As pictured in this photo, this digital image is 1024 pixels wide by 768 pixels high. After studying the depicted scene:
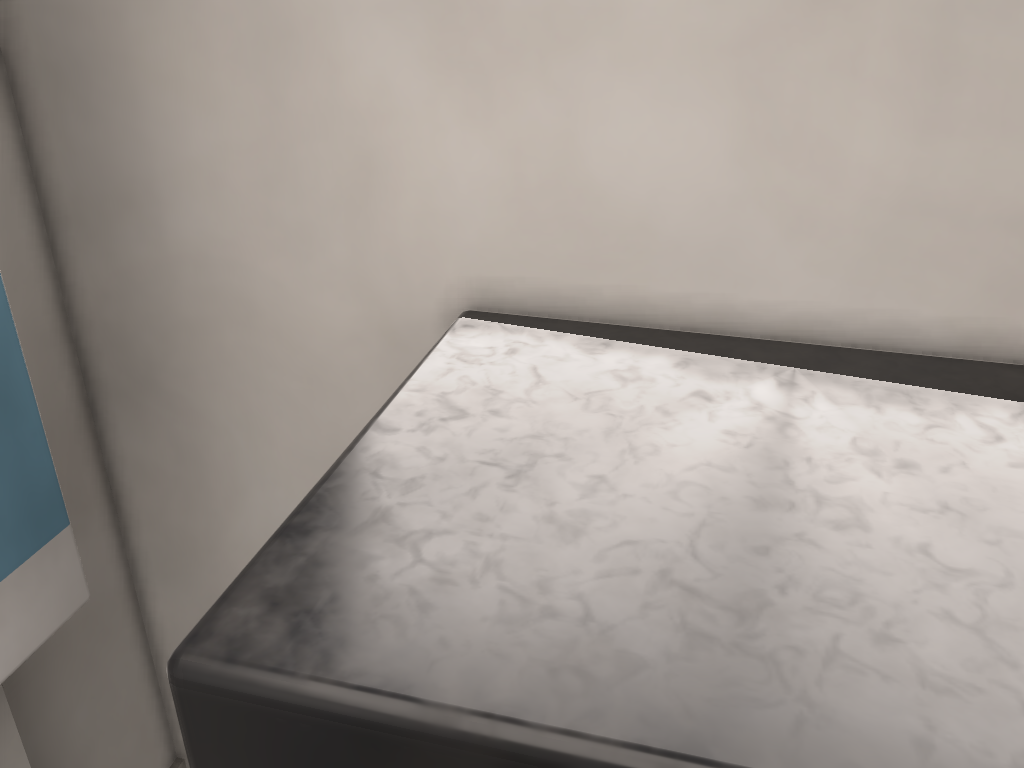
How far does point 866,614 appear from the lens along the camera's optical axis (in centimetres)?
58.6

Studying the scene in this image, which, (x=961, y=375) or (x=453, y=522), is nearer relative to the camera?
(x=453, y=522)

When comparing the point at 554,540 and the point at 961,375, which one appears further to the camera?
the point at 961,375

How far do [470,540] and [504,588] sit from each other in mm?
59

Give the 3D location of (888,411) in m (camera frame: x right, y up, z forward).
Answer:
(0.344, -0.025, 0.828)

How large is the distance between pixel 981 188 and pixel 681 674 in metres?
0.59

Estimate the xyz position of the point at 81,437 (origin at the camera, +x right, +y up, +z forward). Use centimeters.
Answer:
(-61.5, -7.6, 129.5)

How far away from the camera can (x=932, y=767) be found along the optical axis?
48.0 centimetres

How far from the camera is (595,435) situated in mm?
794

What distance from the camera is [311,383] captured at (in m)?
1.18

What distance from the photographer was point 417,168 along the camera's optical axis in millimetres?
1009

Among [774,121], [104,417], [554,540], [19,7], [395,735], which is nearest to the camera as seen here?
[395,735]

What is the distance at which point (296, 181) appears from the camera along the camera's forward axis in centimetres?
105.6

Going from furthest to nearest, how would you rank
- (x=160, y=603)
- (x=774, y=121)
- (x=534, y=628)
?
(x=160, y=603), (x=774, y=121), (x=534, y=628)

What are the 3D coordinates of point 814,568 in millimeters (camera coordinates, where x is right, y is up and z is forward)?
(210, -128, 628)

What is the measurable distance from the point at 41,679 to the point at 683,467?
1020 mm

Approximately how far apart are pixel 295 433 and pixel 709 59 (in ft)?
2.32

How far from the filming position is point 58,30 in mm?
1053

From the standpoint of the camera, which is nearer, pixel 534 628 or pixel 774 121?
pixel 534 628

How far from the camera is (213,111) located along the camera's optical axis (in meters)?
1.04

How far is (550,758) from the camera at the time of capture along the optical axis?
50.0 cm

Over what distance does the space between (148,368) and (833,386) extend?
88.9cm

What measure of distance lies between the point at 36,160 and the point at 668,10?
2.628ft
